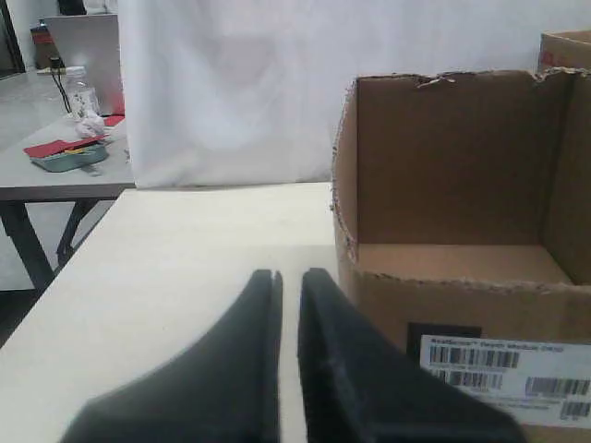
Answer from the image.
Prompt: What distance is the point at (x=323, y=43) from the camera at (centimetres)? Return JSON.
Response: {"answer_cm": 61.9}

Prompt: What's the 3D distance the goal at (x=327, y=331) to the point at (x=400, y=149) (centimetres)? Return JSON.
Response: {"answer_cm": null}

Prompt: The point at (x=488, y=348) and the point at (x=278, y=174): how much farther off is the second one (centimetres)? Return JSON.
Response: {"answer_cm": 53.3}

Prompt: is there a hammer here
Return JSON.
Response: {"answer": false}

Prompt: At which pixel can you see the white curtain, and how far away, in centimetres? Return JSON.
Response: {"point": [230, 83], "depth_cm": 64.4}

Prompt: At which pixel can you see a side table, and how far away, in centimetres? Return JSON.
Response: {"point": [69, 185], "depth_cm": 80.4}

